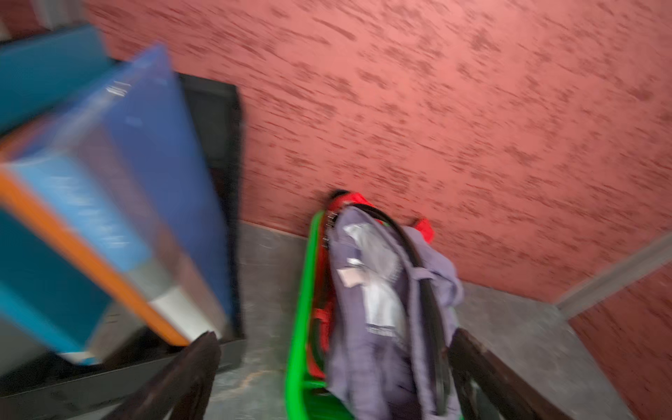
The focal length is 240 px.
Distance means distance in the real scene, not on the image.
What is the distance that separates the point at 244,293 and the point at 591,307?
883 mm

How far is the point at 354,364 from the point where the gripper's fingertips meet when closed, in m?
0.24

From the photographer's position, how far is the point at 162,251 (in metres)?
0.19

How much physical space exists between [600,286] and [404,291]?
0.70 meters

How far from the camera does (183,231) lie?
235mm

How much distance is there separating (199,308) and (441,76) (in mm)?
429

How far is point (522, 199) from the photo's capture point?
19.48 inches

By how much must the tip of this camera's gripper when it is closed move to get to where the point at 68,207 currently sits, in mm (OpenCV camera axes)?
(-146, -51, 33)

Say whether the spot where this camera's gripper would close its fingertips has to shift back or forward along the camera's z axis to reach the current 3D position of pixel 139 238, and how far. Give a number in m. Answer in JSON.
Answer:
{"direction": "forward", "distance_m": 0.069}

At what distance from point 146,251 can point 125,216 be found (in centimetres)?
3.0

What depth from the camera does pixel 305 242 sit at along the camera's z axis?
53.9 cm

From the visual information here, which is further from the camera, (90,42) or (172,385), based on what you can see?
(90,42)

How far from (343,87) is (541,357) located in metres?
0.69

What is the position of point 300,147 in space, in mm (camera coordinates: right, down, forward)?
(-63, -107, 441)

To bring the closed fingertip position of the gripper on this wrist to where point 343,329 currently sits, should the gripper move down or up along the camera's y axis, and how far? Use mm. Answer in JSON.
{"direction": "down", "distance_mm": 99}

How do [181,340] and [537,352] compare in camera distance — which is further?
[537,352]

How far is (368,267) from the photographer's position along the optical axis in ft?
1.16

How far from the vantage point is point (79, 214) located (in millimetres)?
133

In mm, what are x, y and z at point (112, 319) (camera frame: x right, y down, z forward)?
(-242, 114, 257)

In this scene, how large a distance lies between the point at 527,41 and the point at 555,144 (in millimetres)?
190

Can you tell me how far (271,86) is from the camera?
0.38 m

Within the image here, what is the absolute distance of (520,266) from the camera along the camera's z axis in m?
0.63

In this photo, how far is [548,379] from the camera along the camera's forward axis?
19.24 inches

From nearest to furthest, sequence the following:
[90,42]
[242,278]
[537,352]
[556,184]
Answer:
[90,42]
[242,278]
[556,184]
[537,352]

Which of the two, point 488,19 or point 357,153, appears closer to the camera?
point 488,19

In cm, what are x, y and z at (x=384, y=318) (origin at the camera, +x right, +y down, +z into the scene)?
(6.5, 13.3, 30.3)

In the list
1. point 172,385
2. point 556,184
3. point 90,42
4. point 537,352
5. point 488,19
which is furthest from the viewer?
point 537,352
